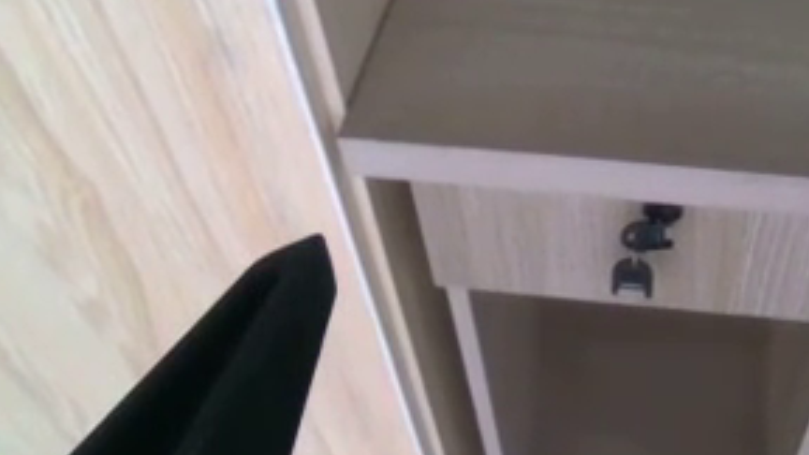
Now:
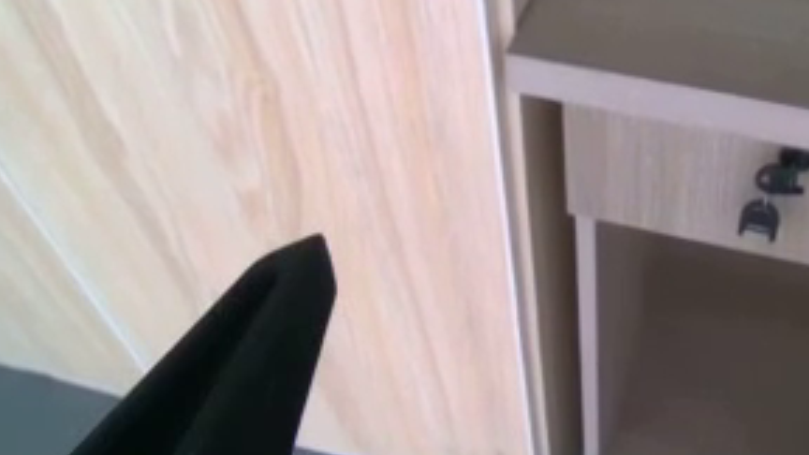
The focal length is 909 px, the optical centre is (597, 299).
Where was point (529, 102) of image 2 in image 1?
[374, 184]
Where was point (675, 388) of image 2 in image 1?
[584, 426]
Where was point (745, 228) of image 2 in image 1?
[619, 286]
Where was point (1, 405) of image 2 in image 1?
out of view
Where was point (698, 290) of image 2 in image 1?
[595, 321]
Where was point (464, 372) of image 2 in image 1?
[357, 449]
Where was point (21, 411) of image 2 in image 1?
out of view
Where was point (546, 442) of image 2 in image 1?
out of view
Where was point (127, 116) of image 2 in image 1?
out of view
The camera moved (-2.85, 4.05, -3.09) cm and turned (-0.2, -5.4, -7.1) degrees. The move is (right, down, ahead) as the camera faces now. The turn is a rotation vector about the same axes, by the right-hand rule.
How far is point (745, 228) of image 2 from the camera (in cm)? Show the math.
In image 1: (619, 286)
Lens distortion: small
Corrected for the turn = (619, 286) rotated by (0.2, 5.4, 7.1) degrees = (707, 291)
Disparity in y = 291 - 228 = 63 px
Pixels from centre = 291 - 299 = -8 px
Depth = (focal length * move down - pixels from centre * move ahead) / disparity = (909 * 4.05 - (-8) * (-3.09)) / 63 = (3681.45 - 24.72) / 63 = 3656.73 / 63 = 58.0 cm
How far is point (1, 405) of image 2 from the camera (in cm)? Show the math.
In image 1: out of view, so can't triangulate
Depth by eye ~ 133.7 cm
